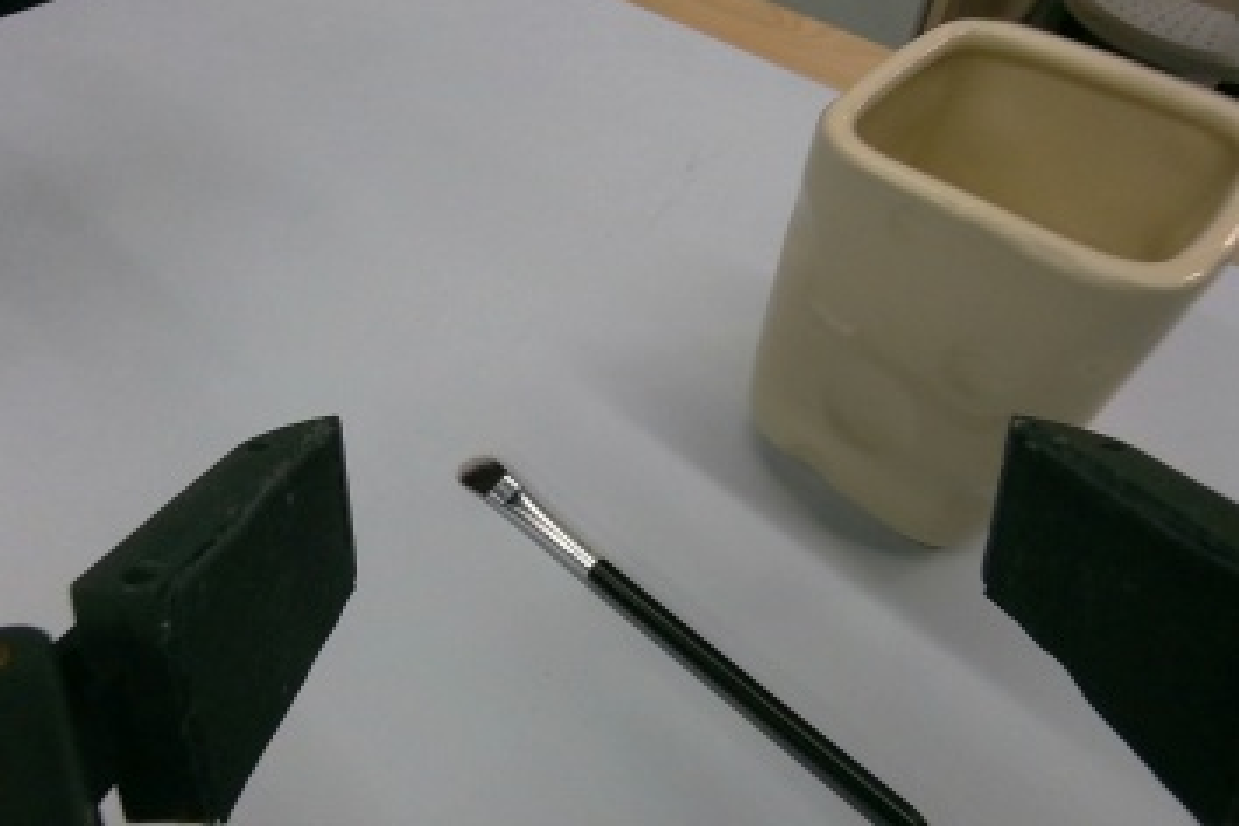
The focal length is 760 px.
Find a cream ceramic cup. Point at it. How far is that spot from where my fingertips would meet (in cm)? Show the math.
Where the fingertips would meet: pixel (660, 464), depth ≈ 11.2 cm
Cream ceramic cup: pixel (981, 264), depth ≈ 14.6 cm
Forward = object depth - fingertip depth = 14.6 - 11.2 = 3.4 cm
Right of the fingertips ≈ 6.5 cm
Down from the fingertips ≈ -3.6 cm
Total distance = √(forward² + right² + down²) = √(3.4² + 6.5² + (-3.6)²) = 8.2 cm
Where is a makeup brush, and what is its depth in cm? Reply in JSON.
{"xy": [684, 649], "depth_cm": 19.8}
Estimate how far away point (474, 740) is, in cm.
18.5
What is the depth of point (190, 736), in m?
0.062
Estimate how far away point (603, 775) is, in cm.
18.0
